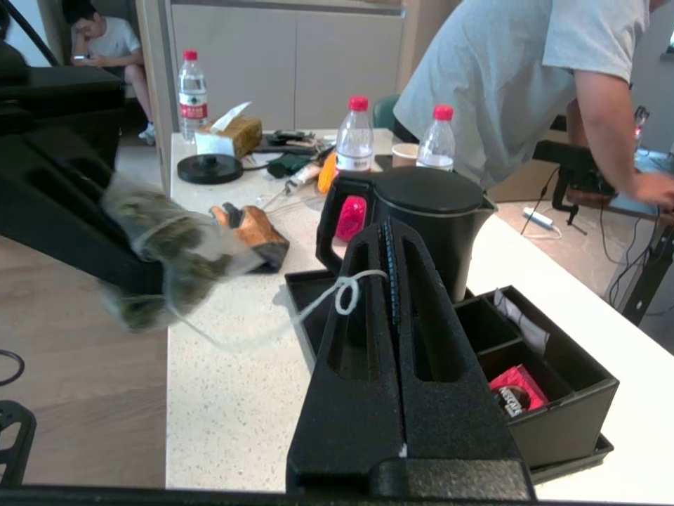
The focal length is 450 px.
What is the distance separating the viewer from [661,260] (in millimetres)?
1241

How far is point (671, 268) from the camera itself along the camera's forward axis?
1513 mm

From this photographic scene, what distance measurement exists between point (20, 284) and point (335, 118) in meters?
1.610

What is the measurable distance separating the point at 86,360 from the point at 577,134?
178.2 cm

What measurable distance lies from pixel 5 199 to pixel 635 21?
1.107 meters

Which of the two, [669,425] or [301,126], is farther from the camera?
[301,126]

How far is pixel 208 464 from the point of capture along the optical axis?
0.409m

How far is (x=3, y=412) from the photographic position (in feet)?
1.663

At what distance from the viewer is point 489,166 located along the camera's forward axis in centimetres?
119.7

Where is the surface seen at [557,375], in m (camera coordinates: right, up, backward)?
(0.195, -0.108, -0.389)

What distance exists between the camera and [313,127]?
7.190 ft

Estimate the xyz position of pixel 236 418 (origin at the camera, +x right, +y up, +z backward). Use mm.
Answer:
(-99, -166, -454)

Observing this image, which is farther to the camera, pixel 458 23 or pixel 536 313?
pixel 458 23

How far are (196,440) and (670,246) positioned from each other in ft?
4.406

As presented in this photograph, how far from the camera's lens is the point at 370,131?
798mm

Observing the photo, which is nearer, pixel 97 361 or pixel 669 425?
pixel 669 425

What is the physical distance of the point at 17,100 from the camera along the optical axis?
0.167 m
